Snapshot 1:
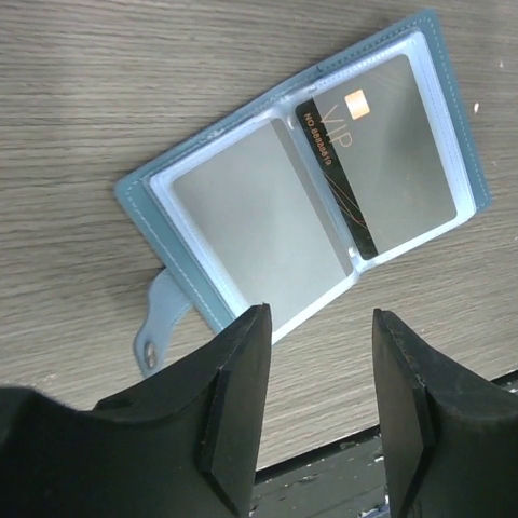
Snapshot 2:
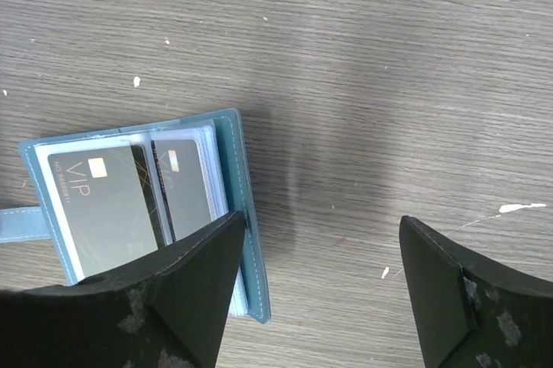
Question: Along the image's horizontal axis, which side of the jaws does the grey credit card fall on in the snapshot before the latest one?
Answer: right

